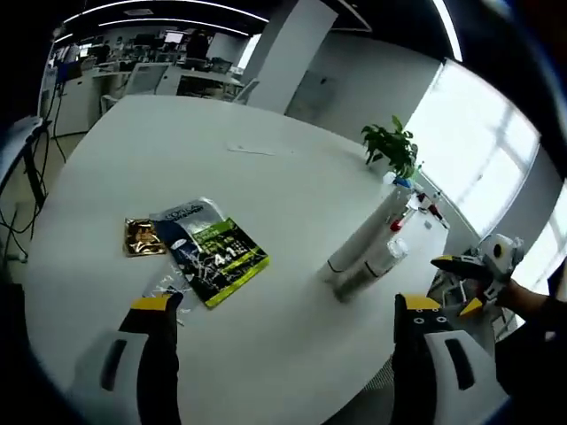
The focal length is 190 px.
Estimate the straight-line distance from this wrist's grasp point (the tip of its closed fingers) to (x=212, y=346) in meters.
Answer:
0.126

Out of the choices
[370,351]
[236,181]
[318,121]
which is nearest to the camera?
[370,351]

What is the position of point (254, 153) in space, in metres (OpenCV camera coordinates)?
(-0.092, -0.166, 0.511)

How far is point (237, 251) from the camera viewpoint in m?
0.256

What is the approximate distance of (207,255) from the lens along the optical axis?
0.230 meters

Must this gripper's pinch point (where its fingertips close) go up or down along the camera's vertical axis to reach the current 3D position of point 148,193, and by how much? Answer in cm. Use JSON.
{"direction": "up", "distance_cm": 8.2}

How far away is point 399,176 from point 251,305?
122.2cm

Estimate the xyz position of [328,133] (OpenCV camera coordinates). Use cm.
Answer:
(31.0, -59.1, 129.7)

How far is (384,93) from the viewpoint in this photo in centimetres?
212.4

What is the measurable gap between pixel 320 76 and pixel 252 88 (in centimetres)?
208.5

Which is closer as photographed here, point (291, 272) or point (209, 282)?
point (209, 282)

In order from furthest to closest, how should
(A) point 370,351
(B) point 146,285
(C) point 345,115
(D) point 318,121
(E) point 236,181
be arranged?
(D) point 318,121 → (C) point 345,115 → (E) point 236,181 → (A) point 370,351 → (B) point 146,285

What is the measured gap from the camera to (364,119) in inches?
96.98

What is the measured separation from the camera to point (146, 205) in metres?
0.237

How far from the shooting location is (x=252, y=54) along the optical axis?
89.92 inches

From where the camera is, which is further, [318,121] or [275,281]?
[318,121]

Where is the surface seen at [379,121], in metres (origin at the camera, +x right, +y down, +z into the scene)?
(1.366, -1.328, 2.284)

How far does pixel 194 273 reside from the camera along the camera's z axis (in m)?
0.203

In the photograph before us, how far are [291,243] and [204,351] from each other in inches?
8.76

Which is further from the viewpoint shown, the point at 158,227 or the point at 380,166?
the point at 380,166

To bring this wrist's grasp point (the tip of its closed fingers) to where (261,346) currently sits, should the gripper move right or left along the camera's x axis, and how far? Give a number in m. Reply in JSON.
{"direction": "left", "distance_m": 0.026}

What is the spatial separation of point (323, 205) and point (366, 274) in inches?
9.88

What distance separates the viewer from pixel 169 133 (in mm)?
416

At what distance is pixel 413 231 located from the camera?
2.087 feet

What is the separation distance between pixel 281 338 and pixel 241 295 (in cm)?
7.4

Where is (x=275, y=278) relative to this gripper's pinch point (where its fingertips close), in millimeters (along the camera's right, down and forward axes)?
(-13, 44, 130)

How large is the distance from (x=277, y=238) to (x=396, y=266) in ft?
1.053
